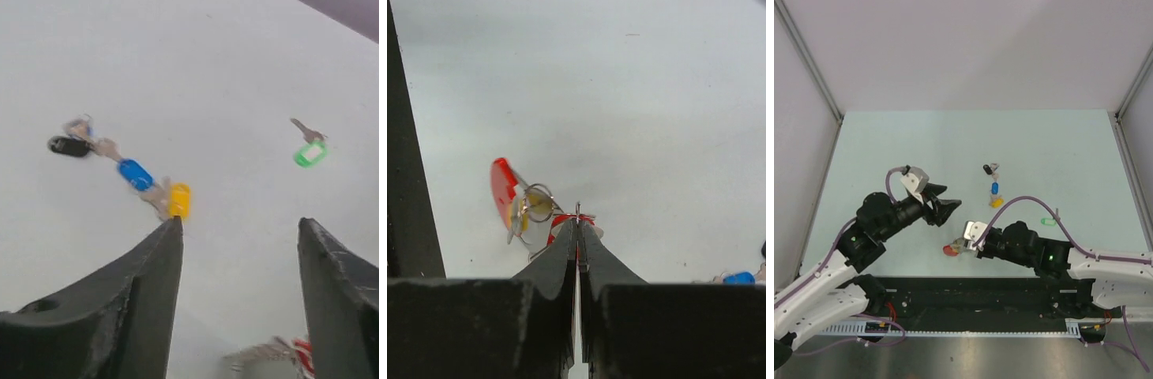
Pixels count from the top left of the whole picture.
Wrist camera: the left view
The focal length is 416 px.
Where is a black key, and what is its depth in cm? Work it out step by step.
Position in the image: (65, 145)
Edge pixels: (48, 141), (90, 151)
Span in the image = √((90 - 48)² + (151 - 141)²) = 43 px
Real span ≈ 5.0 cm
Distance from the camera = focal length · real span / span in the image = 416 · 5.0 / 43 = 48.4 cm
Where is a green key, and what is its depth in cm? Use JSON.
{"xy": [309, 153], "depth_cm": 52.9}
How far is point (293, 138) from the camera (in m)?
0.542
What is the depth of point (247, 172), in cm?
49.5
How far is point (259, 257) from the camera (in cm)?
43.0
